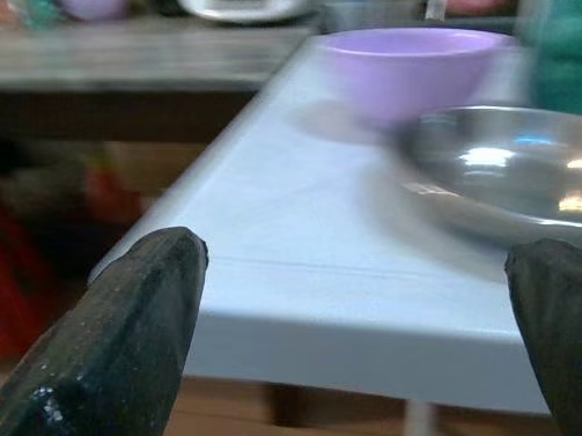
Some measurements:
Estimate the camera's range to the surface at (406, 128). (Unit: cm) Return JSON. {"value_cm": 27.4}
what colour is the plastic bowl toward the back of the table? Light purple
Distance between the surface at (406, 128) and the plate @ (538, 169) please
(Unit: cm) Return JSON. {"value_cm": 8.3}
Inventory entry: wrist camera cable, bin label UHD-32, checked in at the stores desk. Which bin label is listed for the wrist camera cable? The wrist camera cable is listed under bin label UHD-32.
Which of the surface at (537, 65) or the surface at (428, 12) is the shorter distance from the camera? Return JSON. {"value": "surface at (537, 65)"}
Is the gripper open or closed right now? It's open, with a wide gap between the two fingers.
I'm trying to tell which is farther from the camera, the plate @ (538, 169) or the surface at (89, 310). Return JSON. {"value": "plate @ (538, 169)"}
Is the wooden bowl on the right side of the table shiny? It's shiny, but that bowl is metal, not wooden.
